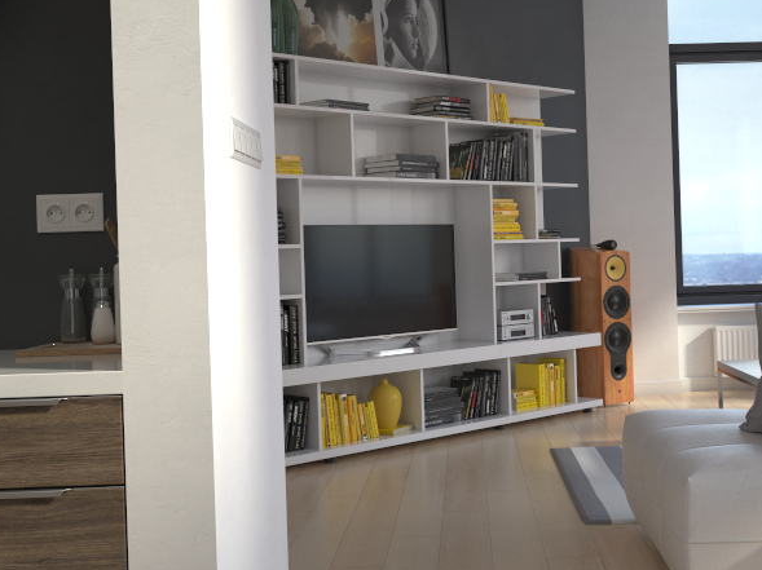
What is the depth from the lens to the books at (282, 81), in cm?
583.7
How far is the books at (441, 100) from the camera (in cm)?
672.1
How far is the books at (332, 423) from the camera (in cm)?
588.2
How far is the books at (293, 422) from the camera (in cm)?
571.4
